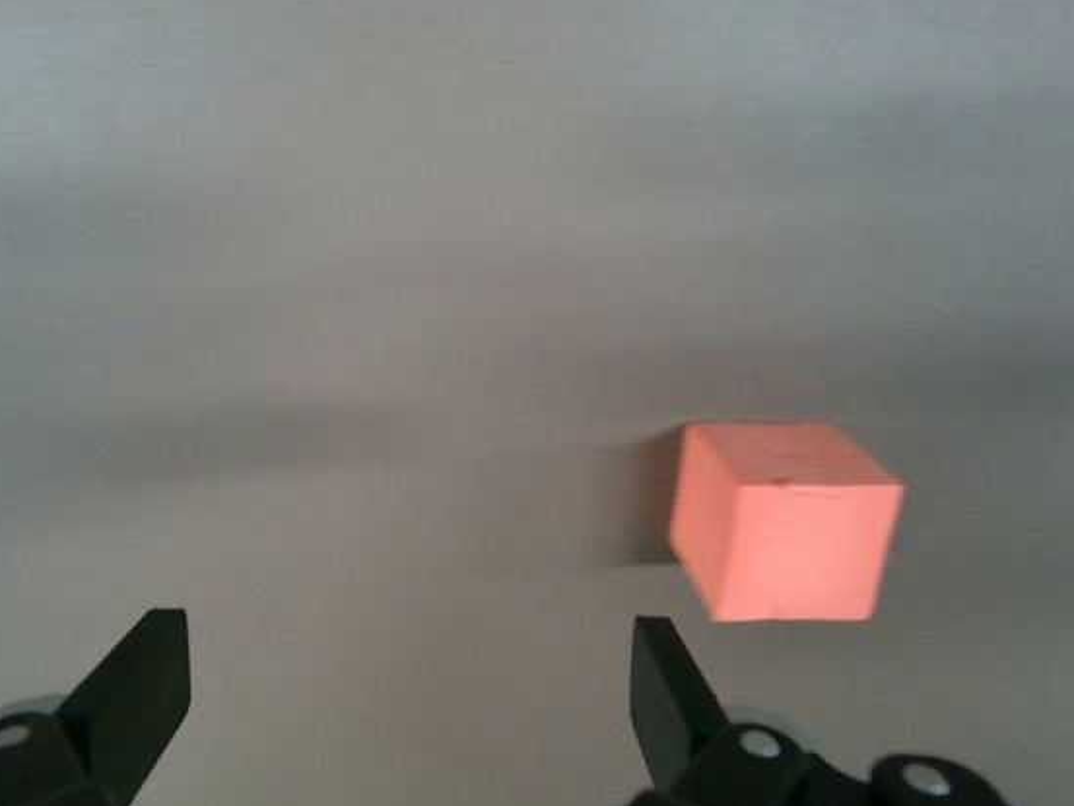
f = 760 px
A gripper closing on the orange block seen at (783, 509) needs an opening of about 8.6 centimetres.
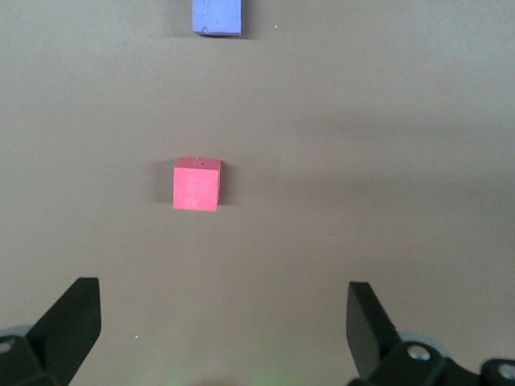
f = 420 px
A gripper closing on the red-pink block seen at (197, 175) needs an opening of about 6.2 centimetres.
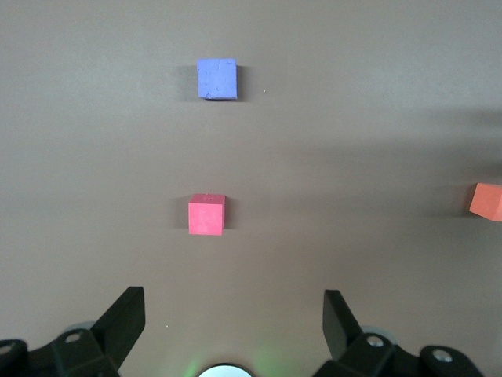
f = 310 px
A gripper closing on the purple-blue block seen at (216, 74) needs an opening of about 6.1 centimetres.
